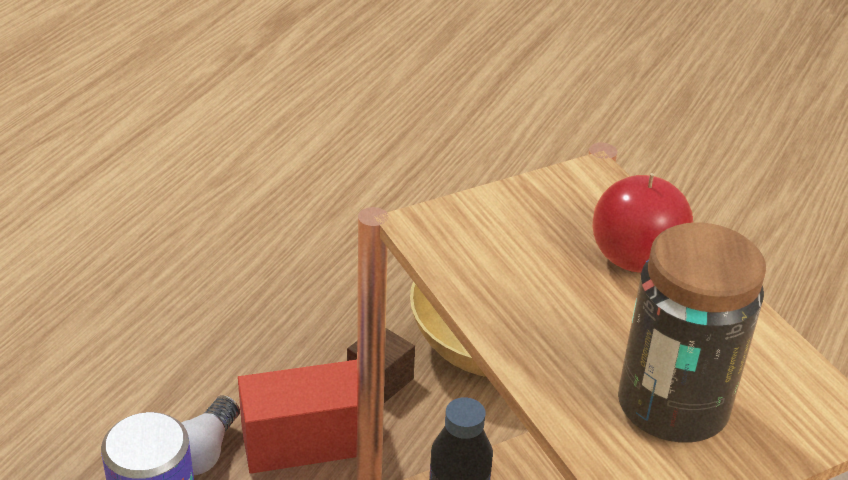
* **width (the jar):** 6.4 cm
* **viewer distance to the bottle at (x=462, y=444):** 92.8 cm
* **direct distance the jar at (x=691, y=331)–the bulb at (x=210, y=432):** 53.3 cm
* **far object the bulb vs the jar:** the bulb
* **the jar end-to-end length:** 12.6 cm
